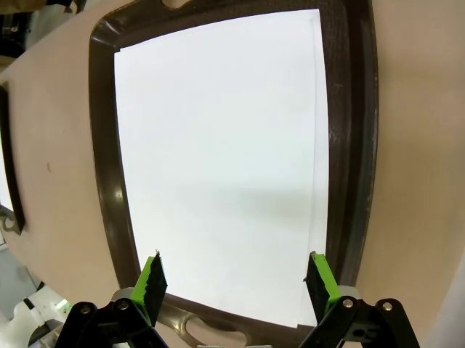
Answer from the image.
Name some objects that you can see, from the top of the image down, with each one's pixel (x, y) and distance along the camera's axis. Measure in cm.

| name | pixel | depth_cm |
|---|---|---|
| brown tray | [348, 32] | 16.2 |
| white paper sheet | [217, 122] | 22.8 |
| white paper sheet | [317, 241] | 21.6 |

